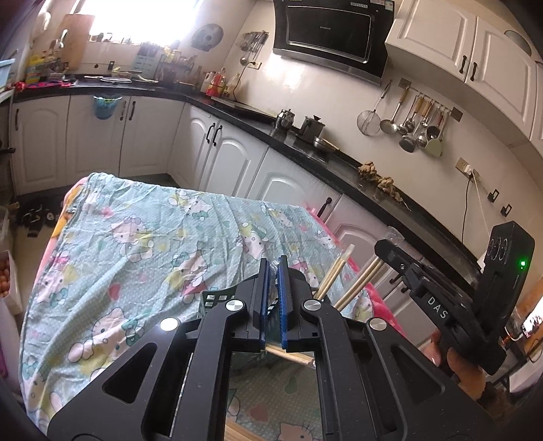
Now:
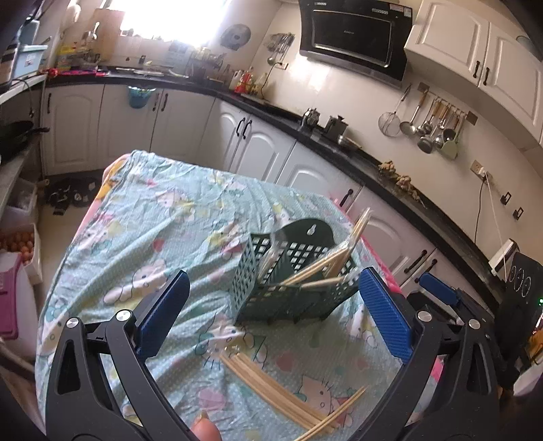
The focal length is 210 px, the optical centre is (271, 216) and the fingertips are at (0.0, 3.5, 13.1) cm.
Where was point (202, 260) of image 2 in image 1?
[161, 307]
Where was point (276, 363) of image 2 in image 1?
[250, 414]
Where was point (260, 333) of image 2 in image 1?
[231, 386]
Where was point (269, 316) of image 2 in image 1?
[239, 368]
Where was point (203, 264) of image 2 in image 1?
[162, 311]
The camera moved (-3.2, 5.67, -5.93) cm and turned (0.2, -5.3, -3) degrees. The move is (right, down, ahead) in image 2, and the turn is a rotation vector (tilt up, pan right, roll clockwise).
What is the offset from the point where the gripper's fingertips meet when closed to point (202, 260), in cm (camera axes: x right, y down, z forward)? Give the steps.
Same point in image 1: (161, 307)
Lens distortion: too large to triangulate
Depth by eye ≈ 33.7 cm
Right of the camera ≈ -11.7 cm
Down from the camera ≈ 7.5 cm
Offset = (right, down, depth) - fingertips = (-11.7, 7.5, 33.7) - (0.0, 3.5, 13.1) = (-11.7, 4.0, 20.6) cm
If I closed now, would that point be between the fingertips? no
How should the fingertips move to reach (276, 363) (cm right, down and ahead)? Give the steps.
Same point in image 1: (250, 414)
Lens distortion: too large to triangulate
Depth by eye ≈ 24.5 cm
Right of the camera ≈ 0.7 cm
Down from the camera ≈ 21.0 cm
Offset = (right, down, depth) - fingertips = (0.7, 21.0, 24.5) - (0.0, 3.5, 13.1) = (0.7, 17.5, 11.4) cm
If I closed now, would that point be between the fingertips? no
